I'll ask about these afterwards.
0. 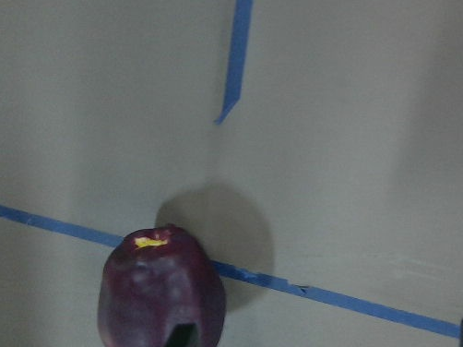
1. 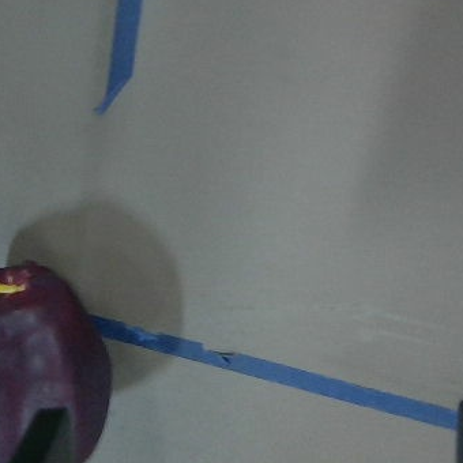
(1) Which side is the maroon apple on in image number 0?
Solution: Left.
